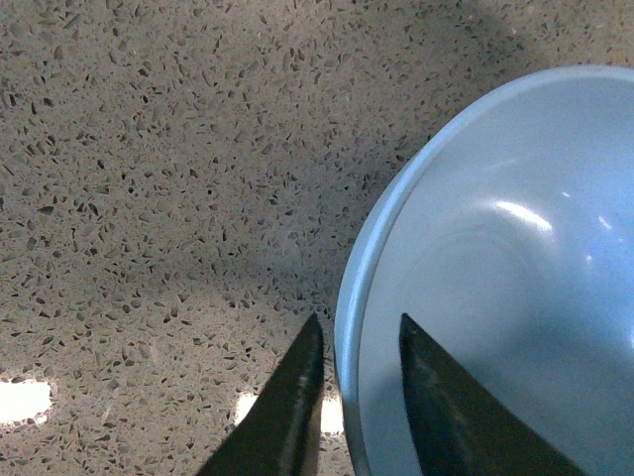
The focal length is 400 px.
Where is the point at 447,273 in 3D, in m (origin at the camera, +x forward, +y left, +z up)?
(0.130, -0.043, -0.010)

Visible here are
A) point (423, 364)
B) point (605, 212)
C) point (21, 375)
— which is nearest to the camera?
point (423, 364)

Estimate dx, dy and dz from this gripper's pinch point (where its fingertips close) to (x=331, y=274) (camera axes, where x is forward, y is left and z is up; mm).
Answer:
(28, 4, 11)

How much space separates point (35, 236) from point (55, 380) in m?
0.04

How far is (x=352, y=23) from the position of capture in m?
0.13

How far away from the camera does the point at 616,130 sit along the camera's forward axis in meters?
0.11

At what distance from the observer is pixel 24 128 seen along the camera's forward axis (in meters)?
0.10

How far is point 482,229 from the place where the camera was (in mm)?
131

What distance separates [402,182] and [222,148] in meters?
0.06

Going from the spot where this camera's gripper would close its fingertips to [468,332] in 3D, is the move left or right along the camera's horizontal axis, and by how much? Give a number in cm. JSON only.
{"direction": "right", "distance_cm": 4.2}

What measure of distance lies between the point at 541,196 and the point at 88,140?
0.14 metres

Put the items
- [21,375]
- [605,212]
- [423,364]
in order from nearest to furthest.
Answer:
[423,364]
[21,375]
[605,212]

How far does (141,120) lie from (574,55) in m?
0.16

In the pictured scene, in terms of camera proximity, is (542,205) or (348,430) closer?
(348,430)

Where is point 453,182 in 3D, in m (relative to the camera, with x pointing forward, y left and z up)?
(0.118, -0.041, 0.018)

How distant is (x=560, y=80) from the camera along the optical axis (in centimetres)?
8.7

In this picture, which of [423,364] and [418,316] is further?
[418,316]

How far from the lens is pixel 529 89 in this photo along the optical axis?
0.280 ft

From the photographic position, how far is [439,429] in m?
0.07

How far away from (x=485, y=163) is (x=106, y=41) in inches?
4.44

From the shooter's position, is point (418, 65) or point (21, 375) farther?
point (418, 65)

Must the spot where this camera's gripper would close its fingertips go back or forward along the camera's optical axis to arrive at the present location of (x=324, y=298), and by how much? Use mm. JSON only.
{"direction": "forward", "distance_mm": 28}

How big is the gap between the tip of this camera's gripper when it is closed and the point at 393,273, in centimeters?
2.6

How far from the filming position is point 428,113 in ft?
0.44

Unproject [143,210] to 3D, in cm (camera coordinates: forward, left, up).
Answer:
(11.3, 5.0, 0.9)

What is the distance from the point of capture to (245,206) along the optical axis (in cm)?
12.1
